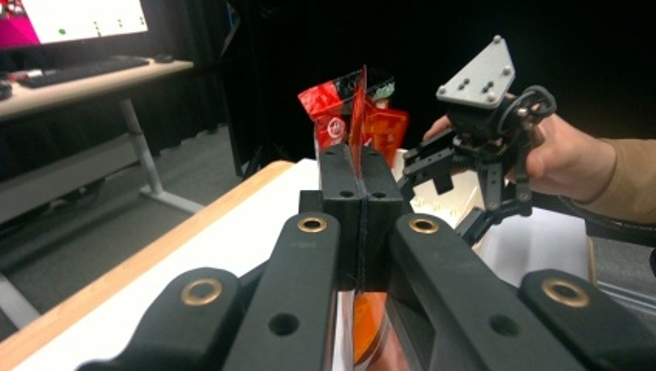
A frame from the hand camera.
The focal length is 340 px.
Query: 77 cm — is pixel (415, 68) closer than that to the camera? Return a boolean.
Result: False
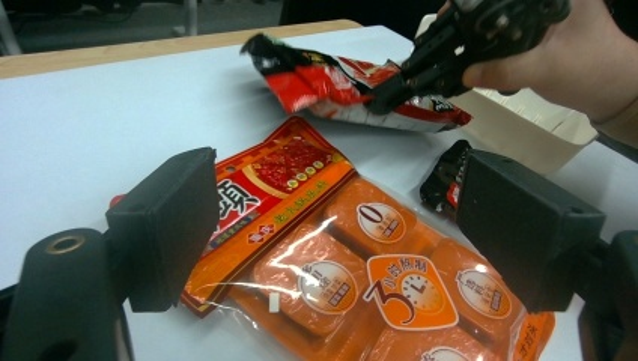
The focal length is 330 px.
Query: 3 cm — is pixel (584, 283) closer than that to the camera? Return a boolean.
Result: False
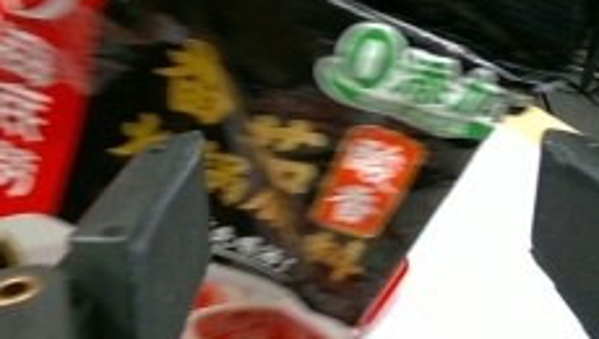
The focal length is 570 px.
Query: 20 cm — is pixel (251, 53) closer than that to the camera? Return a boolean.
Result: True
